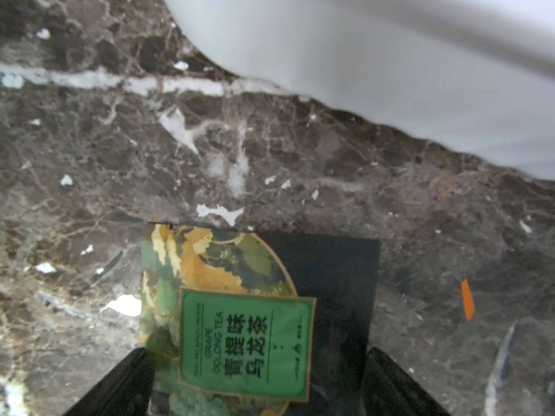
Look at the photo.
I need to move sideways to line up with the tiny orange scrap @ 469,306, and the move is 8.6 centimeters to the right.
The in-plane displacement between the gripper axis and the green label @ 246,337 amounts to 0.3 centimeters to the left and 1.2 centimeters up.
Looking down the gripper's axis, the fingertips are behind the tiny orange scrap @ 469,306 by 1.0 centimeters.
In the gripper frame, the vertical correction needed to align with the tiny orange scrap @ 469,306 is 1.6 centimeters up.
